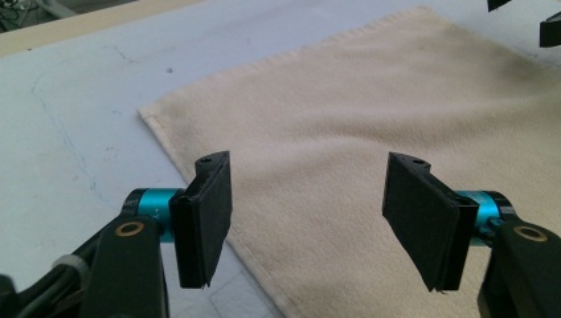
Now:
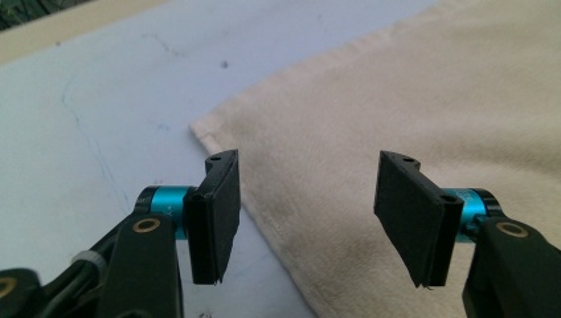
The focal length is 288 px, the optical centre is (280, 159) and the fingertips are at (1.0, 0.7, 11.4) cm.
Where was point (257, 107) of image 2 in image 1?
[189, 97]
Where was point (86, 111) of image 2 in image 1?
[53, 100]
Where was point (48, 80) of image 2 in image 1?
[19, 76]
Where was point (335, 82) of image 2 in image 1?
[251, 84]
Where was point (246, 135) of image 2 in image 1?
[179, 116]
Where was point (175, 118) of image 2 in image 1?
[126, 106]
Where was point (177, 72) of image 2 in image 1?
[131, 74]
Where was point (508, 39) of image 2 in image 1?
[379, 59]
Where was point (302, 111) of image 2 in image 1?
[223, 101]
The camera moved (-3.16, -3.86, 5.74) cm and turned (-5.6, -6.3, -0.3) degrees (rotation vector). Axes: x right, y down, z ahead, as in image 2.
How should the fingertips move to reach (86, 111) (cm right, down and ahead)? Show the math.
Match in image 1: (53, 100)
Lens distortion: small
Without the rotation = (53, 100) rotated by (5.6, 6.3, 0.3) degrees = (96, 75)
Disparity in y = 75 - 111 = -36 px
Pixels from centre = 75 - 159 = -84 px
Depth = (focal length * move down - pixels from centre * move ahead) / disparity = (288 * (-3.86) - (-84) * 5.74) / (-36) = (-1111.68 - (-482.16)) / (-36) = -629.52 / (-36) = 17.5 cm
Right of the camera = (x - centre x) * depth / focal length = (86 - 280) * 17.5 / 288 = -11.8 cm
Down from the camera = (y - centre y) * depth / focal length = (111 - 159) * 17.5 / 288 = -2.9 cm
From the fingertips = (right, down, depth) - fingertips = (-11.8, -2.9, 17.5) - (1.0, 0.7, 11.4) = (-12.8, -3.6, 6.1) cm
Between the fingers? no
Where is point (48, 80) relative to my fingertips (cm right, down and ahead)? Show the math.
Match in image 1: (19, 76)
Lens distortion: small
Without the rotation = (19, 76) rotated by (5.6, 6.3, 0.3) degrees = (65, 52)
Disparity in y = 52 - 80 = -28 px
Pixels from centre = 52 - 159 = -107 px
Depth = (focal length * move down - pixels from centre * move ahead) / disparity = (288 * (-3.86) - (-107) * 5.74) / (-28) = (-1111.68 - (-614.18)) / (-28) = -497.5 / (-28) = 17.8 cm
Right of the camera: about -14.6 cm
Down from the camera: about -4.9 cm
From the fingertips = (right, down, depth) - fingertips = (-14.6, -4.9, 17.8) - (1.0, 0.7, 11.4) = (-15.6, -5.6, 6.4) cm
Between the fingers? no
